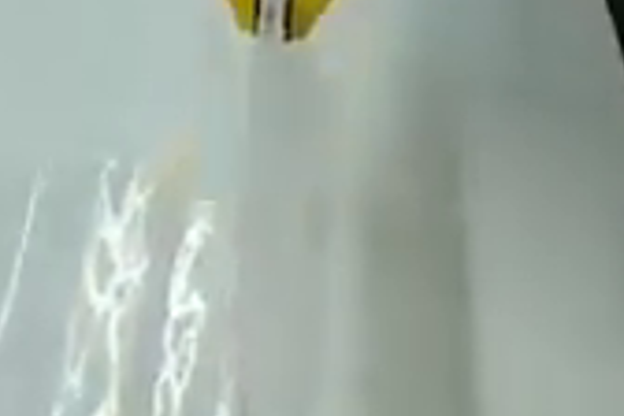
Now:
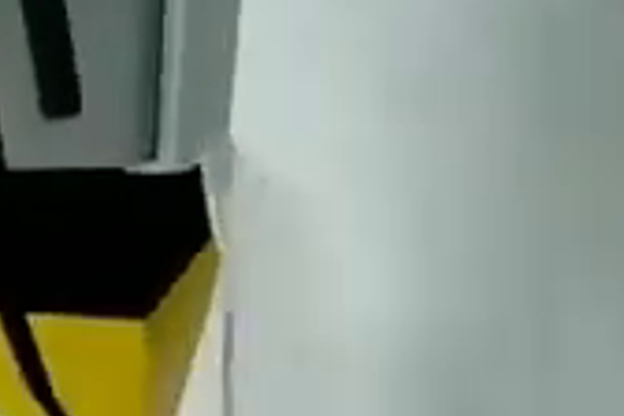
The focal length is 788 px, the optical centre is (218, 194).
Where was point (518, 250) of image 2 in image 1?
[446, 230]
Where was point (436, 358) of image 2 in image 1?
[348, 301]
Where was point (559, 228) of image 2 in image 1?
[487, 222]
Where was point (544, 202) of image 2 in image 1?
[479, 197]
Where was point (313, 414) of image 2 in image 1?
[222, 320]
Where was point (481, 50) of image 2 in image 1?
[458, 55]
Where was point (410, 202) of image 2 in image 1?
[359, 162]
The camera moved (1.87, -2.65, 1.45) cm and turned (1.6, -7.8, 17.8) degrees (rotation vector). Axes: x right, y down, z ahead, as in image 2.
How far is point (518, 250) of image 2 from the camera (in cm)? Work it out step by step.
Match in image 1: (446, 230)
Lens distortion: too large to triangulate
Depth by eye ~ 22.0 cm
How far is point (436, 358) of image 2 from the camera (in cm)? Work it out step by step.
Match in image 1: (348, 301)
Lens distortion: too large to triangulate
Depth by eye ~ 21.7 cm
